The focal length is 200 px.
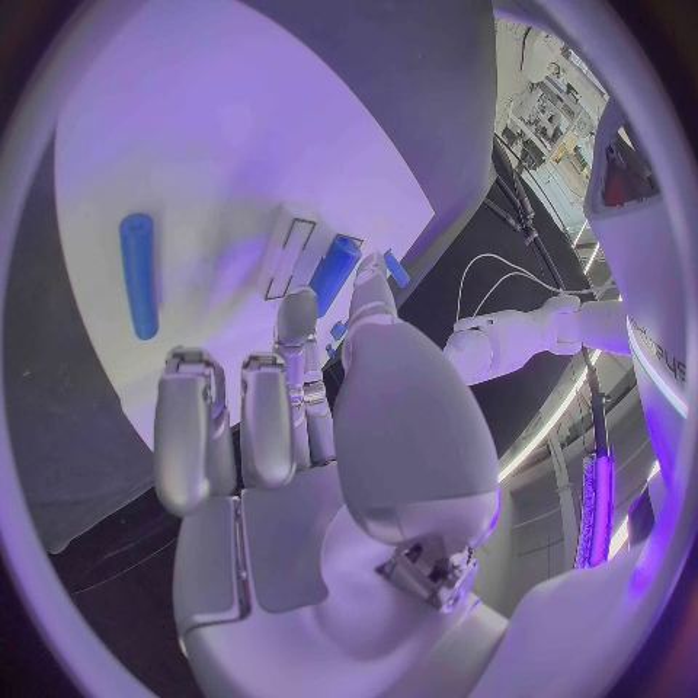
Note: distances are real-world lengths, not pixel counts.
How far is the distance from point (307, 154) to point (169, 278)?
9.1 centimetres

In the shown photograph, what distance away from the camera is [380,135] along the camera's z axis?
107mm

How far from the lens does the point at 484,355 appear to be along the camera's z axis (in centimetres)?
32.6

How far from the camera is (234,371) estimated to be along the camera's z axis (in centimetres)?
19.2

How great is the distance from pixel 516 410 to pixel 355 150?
1.208 m

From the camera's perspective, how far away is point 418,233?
289 mm

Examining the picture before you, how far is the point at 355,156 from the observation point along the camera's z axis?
10.9 cm

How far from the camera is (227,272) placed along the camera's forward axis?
107 millimetres

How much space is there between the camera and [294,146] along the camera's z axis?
0.260 ft

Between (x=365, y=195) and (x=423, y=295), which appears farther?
(x=423, y=295)

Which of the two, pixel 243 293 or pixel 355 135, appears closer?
pixel 355 135

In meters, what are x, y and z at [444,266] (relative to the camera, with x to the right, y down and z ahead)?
(0.373, -0.240, 0.644)

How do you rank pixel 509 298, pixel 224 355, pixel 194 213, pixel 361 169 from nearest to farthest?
pixel 194 213
pixel 361 169
pixel 224 355
pixel 509 298

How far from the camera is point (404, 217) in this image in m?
0.220

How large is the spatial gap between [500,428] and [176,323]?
49.90 inches

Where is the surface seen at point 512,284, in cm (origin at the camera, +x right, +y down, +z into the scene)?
(60.3, -18.3, 53.2)

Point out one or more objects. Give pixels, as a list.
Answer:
- bar (138, 275)

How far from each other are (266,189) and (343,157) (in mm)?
54
